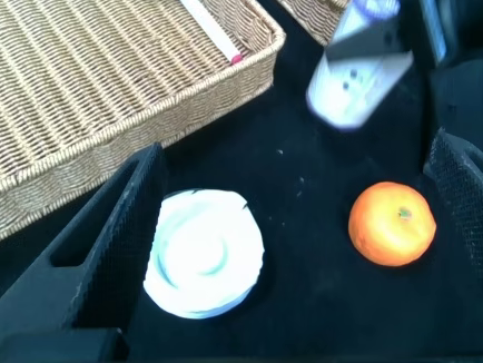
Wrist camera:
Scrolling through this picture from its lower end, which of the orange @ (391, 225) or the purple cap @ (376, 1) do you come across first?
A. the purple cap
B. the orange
B
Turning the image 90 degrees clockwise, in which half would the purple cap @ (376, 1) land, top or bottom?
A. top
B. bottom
B
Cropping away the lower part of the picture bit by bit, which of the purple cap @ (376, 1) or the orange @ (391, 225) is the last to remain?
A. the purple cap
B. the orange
A
